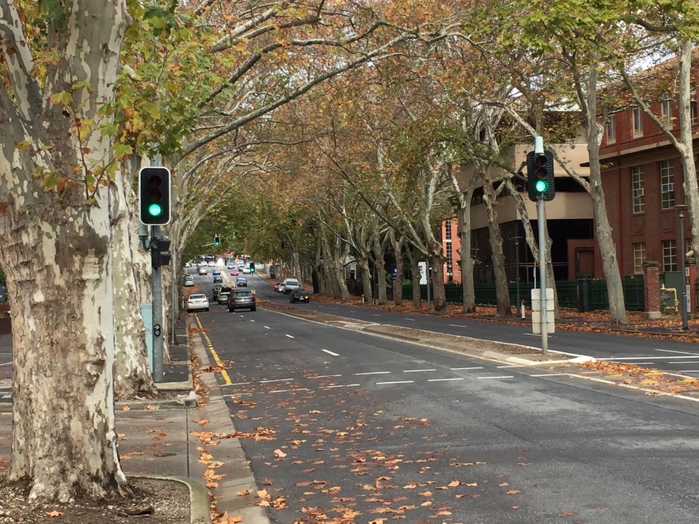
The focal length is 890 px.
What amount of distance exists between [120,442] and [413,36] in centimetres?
1023

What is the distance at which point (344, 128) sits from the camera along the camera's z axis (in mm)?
33625

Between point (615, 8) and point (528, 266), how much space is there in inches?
1561

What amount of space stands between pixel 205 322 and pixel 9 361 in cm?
2438

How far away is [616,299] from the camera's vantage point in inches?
1276

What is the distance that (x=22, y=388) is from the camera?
6594 millimetres

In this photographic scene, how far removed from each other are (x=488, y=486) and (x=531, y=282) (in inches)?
1981

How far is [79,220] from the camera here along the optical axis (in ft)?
21.3

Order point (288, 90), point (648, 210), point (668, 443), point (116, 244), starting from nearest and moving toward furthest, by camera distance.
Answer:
point (668, 443)
point (116, 244)
point (288, 90)
point (648, 210)

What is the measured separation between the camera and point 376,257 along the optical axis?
66250 millimetres

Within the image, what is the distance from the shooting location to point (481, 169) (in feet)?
131

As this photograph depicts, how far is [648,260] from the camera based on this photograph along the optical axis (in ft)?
153

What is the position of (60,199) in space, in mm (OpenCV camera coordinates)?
(-2108, -460, 6469)

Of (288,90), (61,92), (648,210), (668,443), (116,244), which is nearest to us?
(61,92)

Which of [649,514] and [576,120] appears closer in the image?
[649,514]

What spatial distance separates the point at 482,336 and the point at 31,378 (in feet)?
75.0

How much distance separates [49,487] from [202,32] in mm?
9756

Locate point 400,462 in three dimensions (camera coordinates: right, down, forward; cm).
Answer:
(52, 201, 889)

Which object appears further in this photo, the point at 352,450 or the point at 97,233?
the point at 352,450

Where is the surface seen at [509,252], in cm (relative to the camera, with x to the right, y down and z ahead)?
(1120, -64, 6206)

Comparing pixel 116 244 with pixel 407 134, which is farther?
pixel 407 134

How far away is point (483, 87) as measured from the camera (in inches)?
1069

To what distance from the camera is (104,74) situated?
22.0 ft
